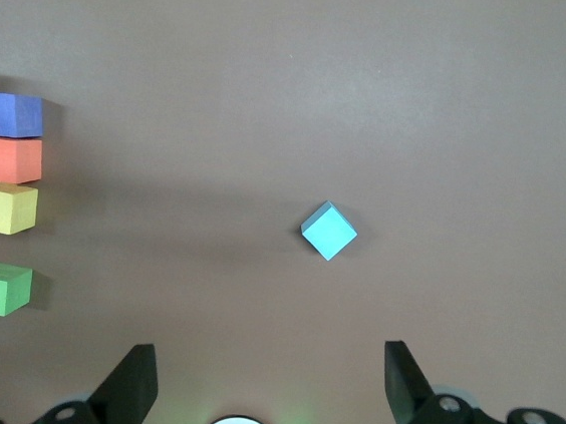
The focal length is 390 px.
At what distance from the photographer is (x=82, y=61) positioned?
23.27 inches

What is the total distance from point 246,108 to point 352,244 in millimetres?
277

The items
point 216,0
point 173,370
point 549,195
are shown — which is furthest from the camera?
point 173,370

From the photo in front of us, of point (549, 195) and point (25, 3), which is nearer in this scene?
point (25, 3)

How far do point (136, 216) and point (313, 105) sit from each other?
0.33 meters

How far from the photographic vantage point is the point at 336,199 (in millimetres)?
627

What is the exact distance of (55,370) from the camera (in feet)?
2.29

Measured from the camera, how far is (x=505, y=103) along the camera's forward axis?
591mm

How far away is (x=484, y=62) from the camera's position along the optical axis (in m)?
0.58

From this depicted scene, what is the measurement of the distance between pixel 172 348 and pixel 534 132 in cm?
70.2

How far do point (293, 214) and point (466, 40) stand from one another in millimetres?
377

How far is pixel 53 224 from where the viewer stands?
2.114ft

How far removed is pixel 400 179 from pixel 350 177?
0.267 ft

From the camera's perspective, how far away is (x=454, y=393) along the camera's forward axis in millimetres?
694

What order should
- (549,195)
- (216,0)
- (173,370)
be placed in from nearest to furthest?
1. (216,0)
2. (549,195)
3. (173,370)

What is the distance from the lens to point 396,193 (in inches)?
24.54

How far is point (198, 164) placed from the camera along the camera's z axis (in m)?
0.62

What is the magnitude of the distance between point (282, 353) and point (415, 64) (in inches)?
20.70

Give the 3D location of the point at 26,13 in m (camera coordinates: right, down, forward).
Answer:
(-0.378, -0.294, 0.579)

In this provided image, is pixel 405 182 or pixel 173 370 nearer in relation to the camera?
pixel 405 182

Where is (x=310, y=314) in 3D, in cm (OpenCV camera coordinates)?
(4.8, 17.5, 66.8)

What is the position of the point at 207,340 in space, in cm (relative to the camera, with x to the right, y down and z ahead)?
(-13.1, 22.3, 68.1)

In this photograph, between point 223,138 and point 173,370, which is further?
point 173,370
